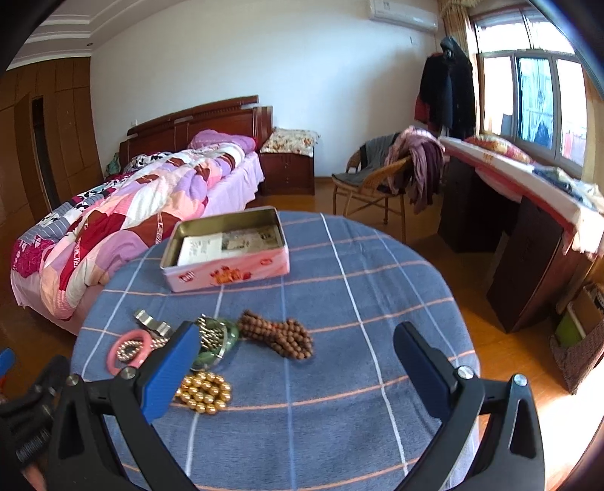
Operator: Give me the direct distance from the surface at (413,257) to the blue checked tablecloth at (340,397). Give it in cm.
Robot: 26.2 cm
Operator: I'd like the distance from the camera to the surface at (164,301). Give it in cm.
Robot: 31.4 cm
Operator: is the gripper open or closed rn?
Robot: open, jaws wide apart
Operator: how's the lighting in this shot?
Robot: Bright daylight from the window on the right, and the room is well lit overall.
Operator: Tell me how far it is between the surface at (266,154) and the surface at (449,284). Give it in cm.
Robot: 188.4 cm
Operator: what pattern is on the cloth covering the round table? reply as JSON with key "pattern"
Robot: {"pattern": "checked"}
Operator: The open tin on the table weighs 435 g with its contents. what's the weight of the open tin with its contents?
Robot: 435 g
Operator: How far away from the viewer does the blue checked tablecloth at (340,397) sit (cm)?
Robot: 18.9 cm
